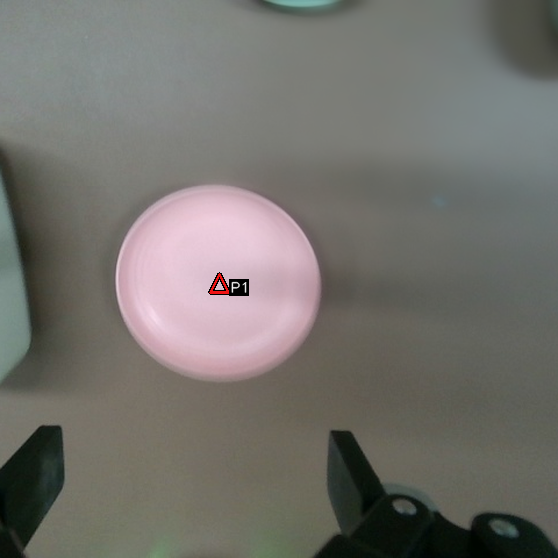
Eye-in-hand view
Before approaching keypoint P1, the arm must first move 0.2 inches right and 1.5 inches up.
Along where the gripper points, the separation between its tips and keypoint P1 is 11.8 inches.
